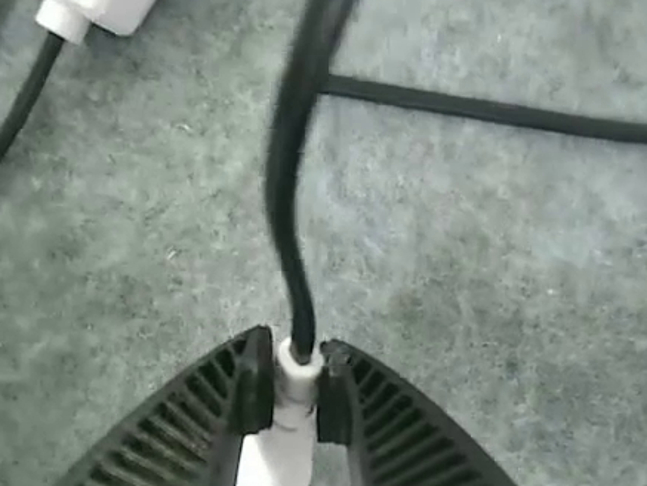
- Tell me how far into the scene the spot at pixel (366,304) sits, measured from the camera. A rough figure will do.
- 18 cm
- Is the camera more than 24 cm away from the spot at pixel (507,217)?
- no
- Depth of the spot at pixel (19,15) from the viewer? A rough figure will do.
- 21 cm
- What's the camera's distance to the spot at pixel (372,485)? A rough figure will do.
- 9 cm
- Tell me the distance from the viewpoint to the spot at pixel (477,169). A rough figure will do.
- 18 cm
